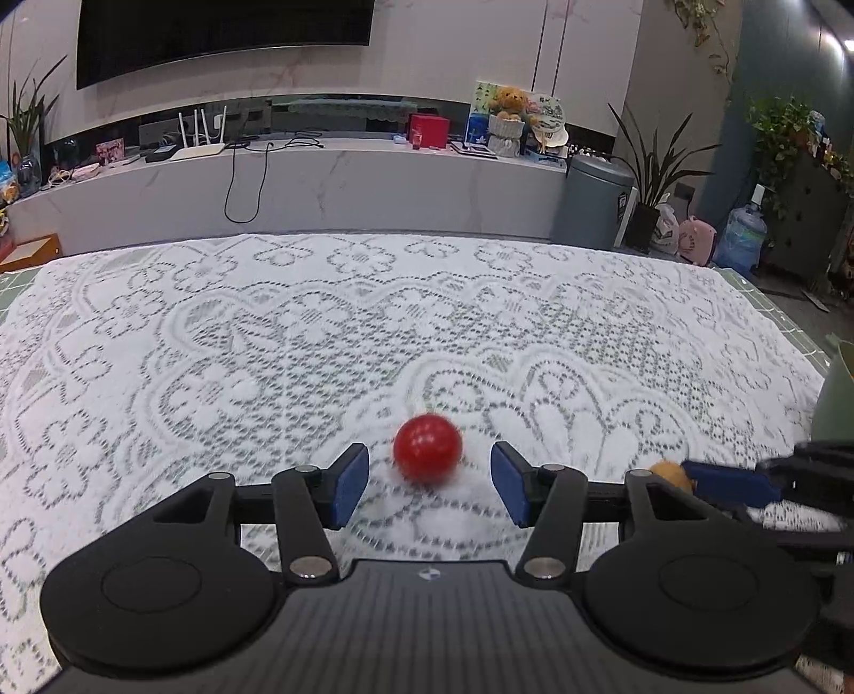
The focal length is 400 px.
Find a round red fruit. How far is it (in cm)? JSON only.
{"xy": [428, 448], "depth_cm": 16.8}
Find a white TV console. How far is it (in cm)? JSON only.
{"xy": [319, 187], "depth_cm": 127.2}
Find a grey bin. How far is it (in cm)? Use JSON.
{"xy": [593, 200], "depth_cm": 126.4}
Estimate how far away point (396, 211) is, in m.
1.396
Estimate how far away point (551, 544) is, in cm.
6.7
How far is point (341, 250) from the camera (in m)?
0.354
